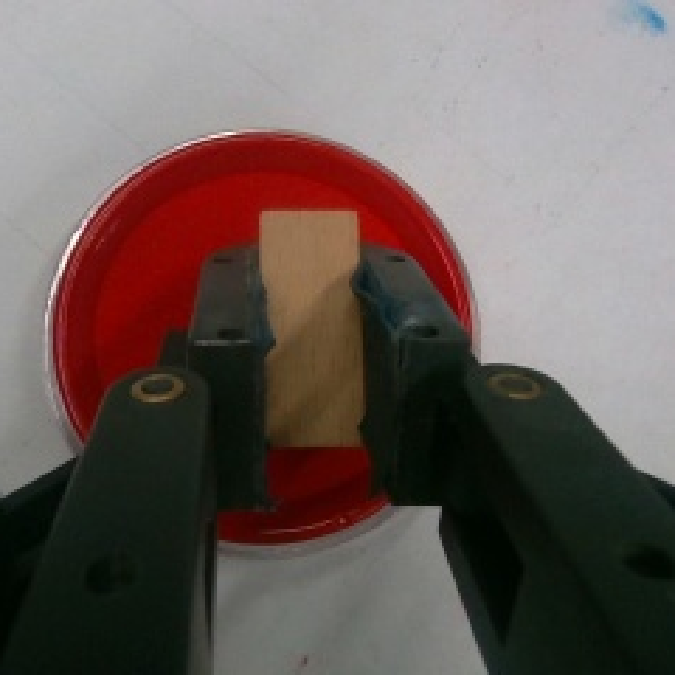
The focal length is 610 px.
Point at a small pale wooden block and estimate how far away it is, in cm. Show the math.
Location: (307, 237)
Endpoints: (308, 211), (314, 444)
Apparent size = √((314 - 308)² + (444 - 211)²) = 233 px
True size ≈ 3.8 cm
Depth = focal length · true size / apparent size = 610 · 3.8 / 233 = 9.9 cm
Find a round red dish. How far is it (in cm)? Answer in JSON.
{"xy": [178, 212], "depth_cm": 11.4}
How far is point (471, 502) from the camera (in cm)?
7.7
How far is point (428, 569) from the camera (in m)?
0.117
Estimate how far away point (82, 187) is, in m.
0.128
